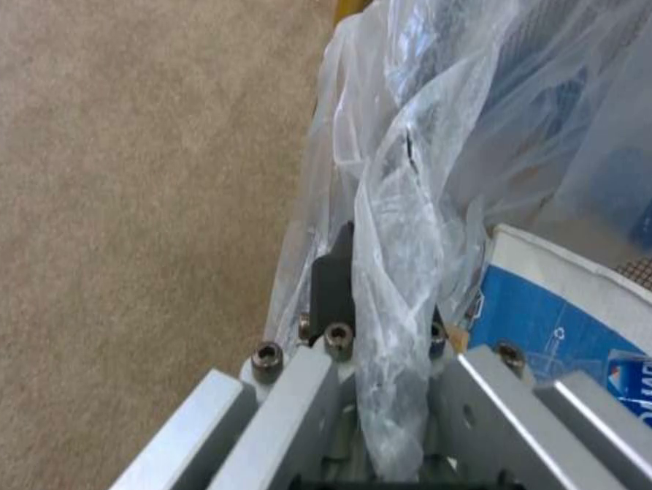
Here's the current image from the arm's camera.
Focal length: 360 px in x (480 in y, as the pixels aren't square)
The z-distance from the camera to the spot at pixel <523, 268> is 22.8 cm.
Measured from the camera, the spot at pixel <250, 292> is 44.5 cm away.
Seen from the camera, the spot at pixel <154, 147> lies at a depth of 51.6 cm.
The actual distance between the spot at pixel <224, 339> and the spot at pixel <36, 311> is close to 20.4 cm.
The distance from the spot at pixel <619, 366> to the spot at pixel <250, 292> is 35.9 cm.
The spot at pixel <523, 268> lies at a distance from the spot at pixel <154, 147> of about 48.5 cm.
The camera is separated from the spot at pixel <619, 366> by 18.2 cm.
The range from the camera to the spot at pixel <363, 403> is 9.3 cm.
